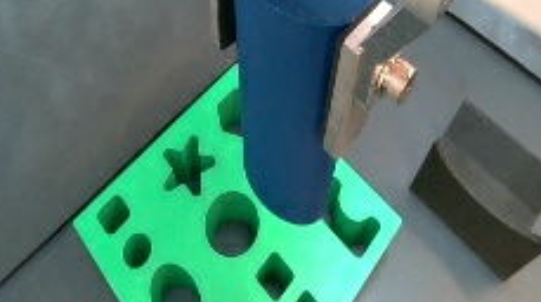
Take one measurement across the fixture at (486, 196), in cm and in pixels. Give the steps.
True size ≈ 11.4 cm
Opposite edges: (456, 234), (525, 151)
Size in the image = √((525 - 456)² + (234 - 151)²) = 108 px
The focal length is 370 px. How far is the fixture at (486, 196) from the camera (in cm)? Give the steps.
Depth = focal length · true size / size in the image = 370 · 11.4 / 108 = 39.1 cm
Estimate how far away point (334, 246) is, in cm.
35.3
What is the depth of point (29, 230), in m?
0.39
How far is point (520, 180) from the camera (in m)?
0.42
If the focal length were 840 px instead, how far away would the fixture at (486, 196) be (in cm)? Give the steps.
Depth = focal length · true size / size in the image = 840 · 11.4 / 108 = 88.7 cm
